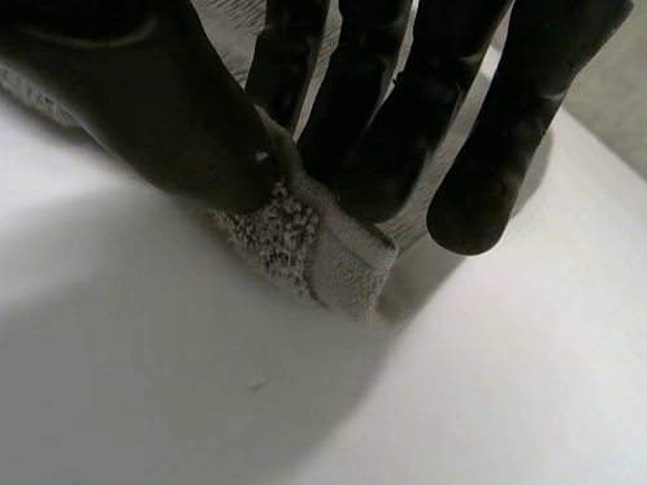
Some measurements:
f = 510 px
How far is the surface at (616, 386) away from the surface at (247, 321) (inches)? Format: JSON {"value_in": 6.5}
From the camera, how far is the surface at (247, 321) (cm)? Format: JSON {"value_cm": 13.9}
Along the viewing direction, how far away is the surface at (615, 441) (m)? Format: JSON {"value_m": 0.191}
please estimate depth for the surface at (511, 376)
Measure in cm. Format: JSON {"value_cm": 18.3}
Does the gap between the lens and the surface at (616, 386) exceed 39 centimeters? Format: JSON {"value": false}
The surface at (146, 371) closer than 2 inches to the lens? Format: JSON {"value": false}
